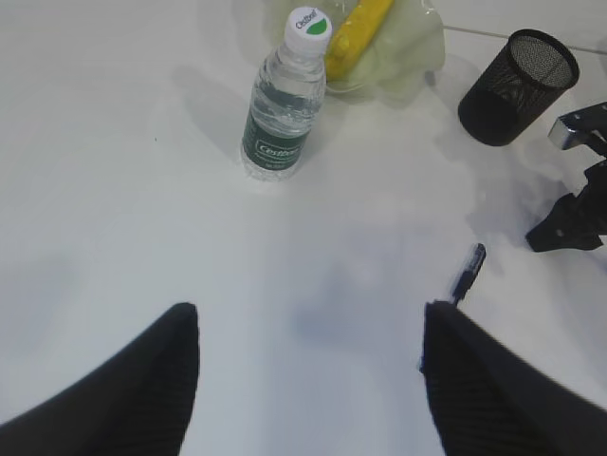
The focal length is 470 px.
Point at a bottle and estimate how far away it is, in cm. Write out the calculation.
Pixel: (283, 99)
Edges: (254, 80), (321, 105)
Size in the image = √((321 − 254)² + (105 − 80)²) = 72 px
True size ≈ 5.7 cm
Distance from the camera = focal length × true size / size in the image = 470 × 5.7 / 72 = 37.2 cm
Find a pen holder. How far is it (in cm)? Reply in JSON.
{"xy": [518, 85], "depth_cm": 48.0}
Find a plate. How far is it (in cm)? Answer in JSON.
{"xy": [407, 57], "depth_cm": 55.3}
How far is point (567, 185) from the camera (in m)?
0.552
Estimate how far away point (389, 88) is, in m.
0.539
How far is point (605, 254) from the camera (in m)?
0.520
